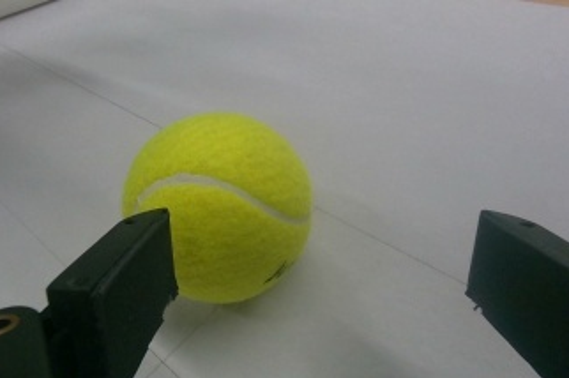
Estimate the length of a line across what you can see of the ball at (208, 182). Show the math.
Real size ≈ 6.2 cm
Edge pixels: (168, 127), (278, 277)
Size in pixels = √((278 − 168)² + (277 − 127)²) = 186 px
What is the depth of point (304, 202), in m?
0.133
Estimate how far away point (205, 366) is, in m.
0.135
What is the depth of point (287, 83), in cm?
26.2
